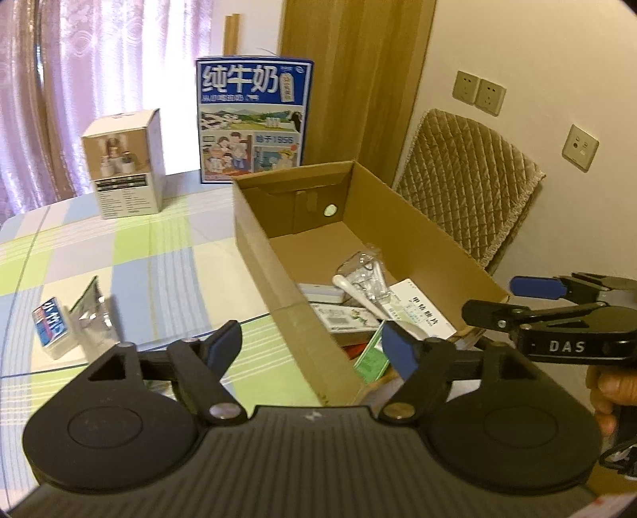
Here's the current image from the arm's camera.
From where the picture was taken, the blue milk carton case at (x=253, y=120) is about 21.3 in away.
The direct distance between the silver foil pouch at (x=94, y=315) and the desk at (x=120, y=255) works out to 7.3 in.
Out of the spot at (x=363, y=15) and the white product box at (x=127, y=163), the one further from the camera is the spot at (x=363, y=15).
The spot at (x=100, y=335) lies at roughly 10.3 in from the camera.
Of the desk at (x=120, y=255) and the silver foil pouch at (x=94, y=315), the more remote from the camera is the desk.
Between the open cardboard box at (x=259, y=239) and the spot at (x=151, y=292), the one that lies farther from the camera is the spot at (x=151, y=292).
